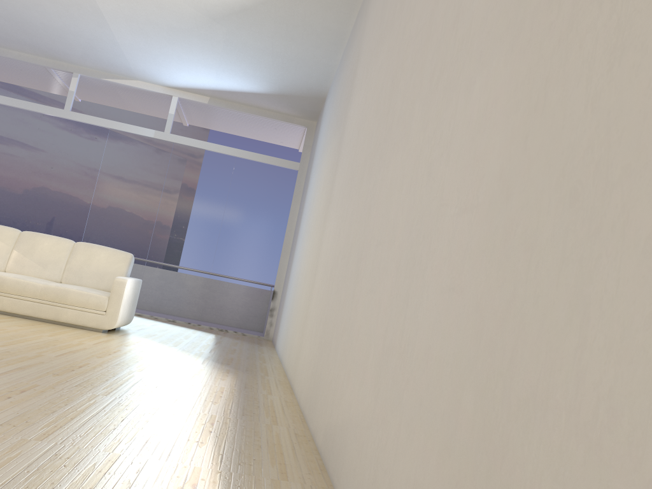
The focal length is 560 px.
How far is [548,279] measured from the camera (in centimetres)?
89

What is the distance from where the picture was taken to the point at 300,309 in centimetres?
510

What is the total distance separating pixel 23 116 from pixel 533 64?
45.9 feet

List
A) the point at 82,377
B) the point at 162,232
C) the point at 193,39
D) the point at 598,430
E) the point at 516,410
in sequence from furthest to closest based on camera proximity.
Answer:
the point at 162,232 > the point at 193,39 > the point at 82,377 > the point at 516,410 > the point at 598,430

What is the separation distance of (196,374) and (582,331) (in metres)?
3.73

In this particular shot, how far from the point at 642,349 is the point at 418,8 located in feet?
7.08

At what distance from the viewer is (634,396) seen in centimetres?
65

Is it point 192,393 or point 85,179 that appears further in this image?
point 85,179

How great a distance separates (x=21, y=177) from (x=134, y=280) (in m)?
8.72

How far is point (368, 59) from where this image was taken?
3.87m

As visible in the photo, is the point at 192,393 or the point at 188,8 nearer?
the point at 192,393

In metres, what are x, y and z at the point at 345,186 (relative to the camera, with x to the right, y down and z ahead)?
(0.13, -0.38, 3.71)

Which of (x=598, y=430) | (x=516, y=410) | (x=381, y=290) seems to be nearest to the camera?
(x=598, y=430)

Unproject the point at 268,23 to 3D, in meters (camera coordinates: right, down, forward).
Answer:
(-0.63, -2.42, 6.20)

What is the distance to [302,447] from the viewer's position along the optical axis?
2.64 metres

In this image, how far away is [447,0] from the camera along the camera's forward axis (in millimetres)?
1960

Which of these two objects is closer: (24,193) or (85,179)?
(24,193)

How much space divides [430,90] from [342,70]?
13.9ft

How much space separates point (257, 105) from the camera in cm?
894

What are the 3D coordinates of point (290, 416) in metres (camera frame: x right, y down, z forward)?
(-0.21, 1.00, 3.29)

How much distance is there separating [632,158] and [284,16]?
18.9ft

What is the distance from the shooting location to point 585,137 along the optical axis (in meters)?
0.87

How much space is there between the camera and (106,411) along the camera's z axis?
2602mm
